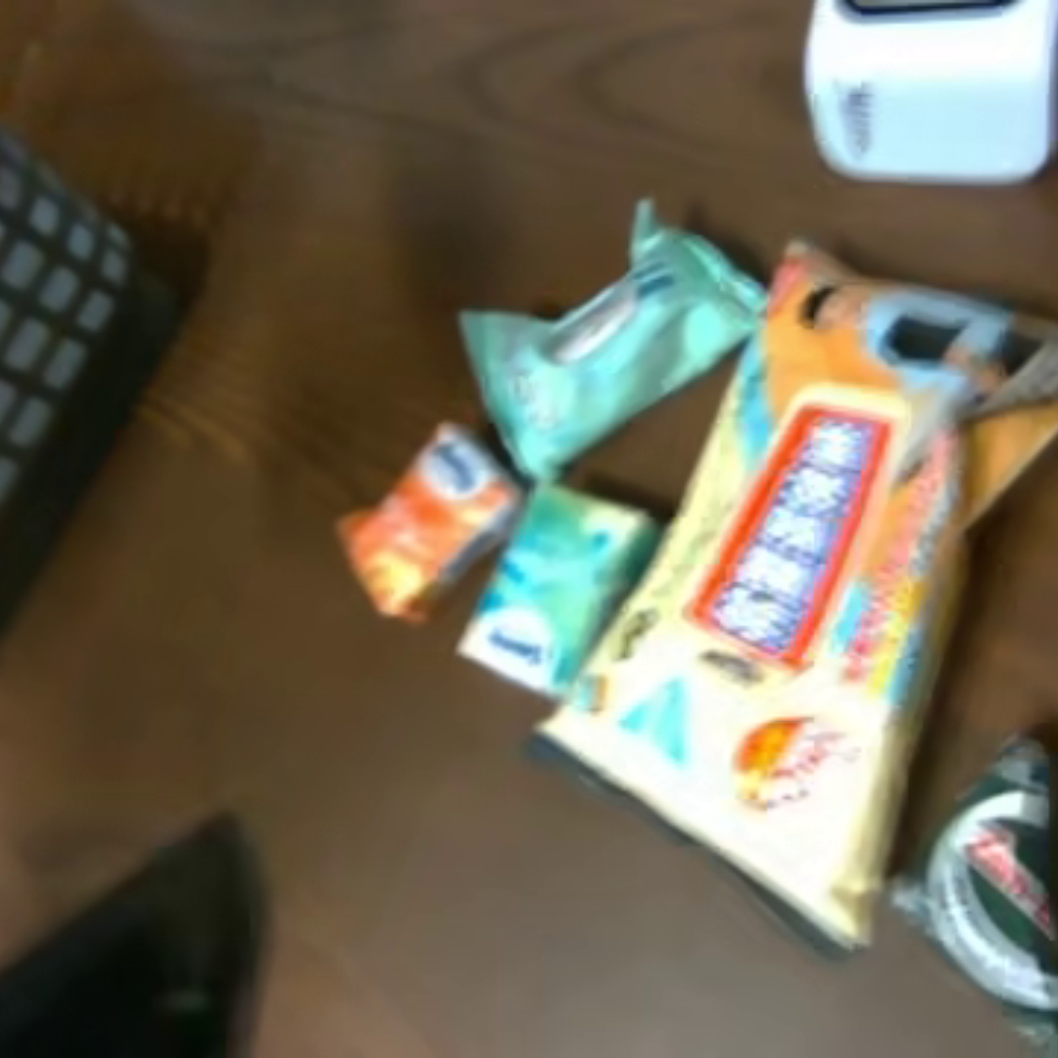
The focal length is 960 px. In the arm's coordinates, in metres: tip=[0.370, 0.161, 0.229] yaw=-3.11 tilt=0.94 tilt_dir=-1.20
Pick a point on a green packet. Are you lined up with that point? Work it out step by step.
Green packet: pixel (1000, 880)
Going straight down, the gripper lands at: (931, 937)
Gap right in the picture ~ 0.021 m
Gap up in the picture ~ 0.014 m
Picture right, in the arm's axes = (cos(yaw), sin(yaw)) = (cos(-3.11), sin(-3.11)) = (-1.000, -0.032)
Picture up, in the arm's axes = (-sin(yaw), cos(yaw)) = (0.032, -1.000)
Move = gap right * picture right + gap up * picture up = 0.021 * (-1.000, -0.032) + 0.014 * (0.032, -1.000) = (-0.021, -0.015) m
New position = tip + move = (0.370, 0.161) + (-0.021, -0.015) = (0.349, 0.146) m
Distance to move = sqrt((-0.021)**2 + (-0.015)**2) = 0.026 m
Lined up (within 0.02 m)? 0.026 >= 0.02, so no
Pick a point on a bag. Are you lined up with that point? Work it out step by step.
Bag: pixel (830, 589)
Going straight down, the gripper lands at: (931, 937)
Gap right in the picture ~ -0.014 m
Gap up in the picture ~ 0.097 m
Picture right, in the arm's axes = (cos(yaw), sin(yaw)) = (cos(-3.11), sin(-3.11)) = (-1.000, -0.032)
Picture up, in the arm's axes = (-sin(yaw), cos(yaw)) = (0.032, -1.000)
Move = gap right * picture right + gap up * picture up = -0.014 * (-1.000, -0.032) + 0.097 * (0.032, -1.000) = (0.017, -0.097) m
New position = tip + move = (0.370, 0.161) + (0.017, -0.097) = (0.387, 0.064) m
Distance to move = sqrt(0.017**2 + (-0.097)**2) = 0.098 m
Lined up (within 0.02 m)? 0.098 >= 0.02, so no
